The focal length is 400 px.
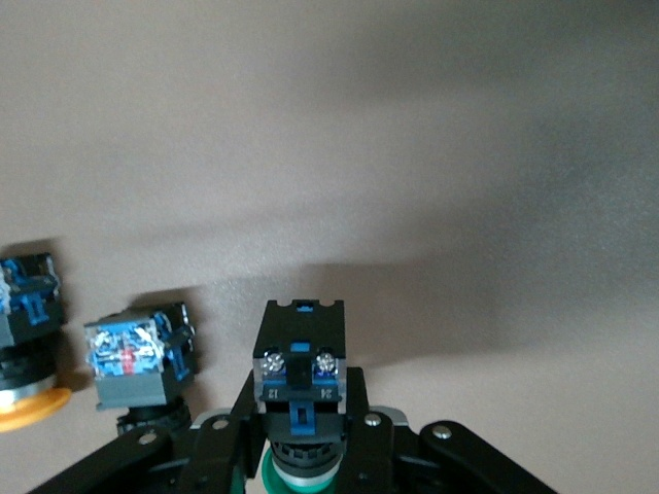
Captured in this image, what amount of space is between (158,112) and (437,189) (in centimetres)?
13.0

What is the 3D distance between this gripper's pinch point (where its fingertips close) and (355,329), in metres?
0.04

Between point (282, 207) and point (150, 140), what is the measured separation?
0.225ft

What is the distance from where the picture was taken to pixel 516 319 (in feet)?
0.57

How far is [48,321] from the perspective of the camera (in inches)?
7.46

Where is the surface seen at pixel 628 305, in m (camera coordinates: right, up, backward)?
(0.126, -0.024, -0.168)

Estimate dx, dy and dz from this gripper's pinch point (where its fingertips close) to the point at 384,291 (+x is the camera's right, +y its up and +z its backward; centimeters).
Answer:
(3.5, 4.0, -1.6)

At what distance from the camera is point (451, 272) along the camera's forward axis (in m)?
0.17

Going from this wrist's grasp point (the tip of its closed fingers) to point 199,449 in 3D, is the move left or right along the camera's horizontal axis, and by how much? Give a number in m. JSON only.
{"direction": "left", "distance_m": 0.024}

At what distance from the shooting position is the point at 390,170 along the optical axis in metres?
0.17

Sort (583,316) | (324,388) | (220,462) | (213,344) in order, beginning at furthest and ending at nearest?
(213,344) → (583,316) → (324,388) → (220,462)

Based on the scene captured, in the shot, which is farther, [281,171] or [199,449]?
[281,171]

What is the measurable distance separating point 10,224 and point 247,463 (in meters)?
0.17

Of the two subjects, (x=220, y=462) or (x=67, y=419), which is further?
(x=67, y=419)

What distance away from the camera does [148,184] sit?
185 millimetres

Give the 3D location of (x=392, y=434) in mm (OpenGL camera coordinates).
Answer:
(17, -53, -113)

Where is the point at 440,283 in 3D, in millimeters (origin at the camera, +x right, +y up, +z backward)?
(48, -15, -177)

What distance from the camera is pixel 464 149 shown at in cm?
16.7

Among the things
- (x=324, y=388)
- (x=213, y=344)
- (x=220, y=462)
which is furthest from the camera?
(x=213, y=344)

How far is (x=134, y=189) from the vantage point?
0.19 m

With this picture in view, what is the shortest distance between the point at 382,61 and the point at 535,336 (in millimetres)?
136

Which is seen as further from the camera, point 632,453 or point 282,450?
point 632,453

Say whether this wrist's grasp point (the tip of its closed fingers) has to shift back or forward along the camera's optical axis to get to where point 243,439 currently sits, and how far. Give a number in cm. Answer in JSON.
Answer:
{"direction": "back", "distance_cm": 4.4}

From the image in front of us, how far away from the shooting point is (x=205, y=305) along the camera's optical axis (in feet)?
0.62

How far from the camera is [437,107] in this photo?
0.17 m

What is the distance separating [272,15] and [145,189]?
0.10 metres

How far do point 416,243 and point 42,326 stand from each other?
0.586ft
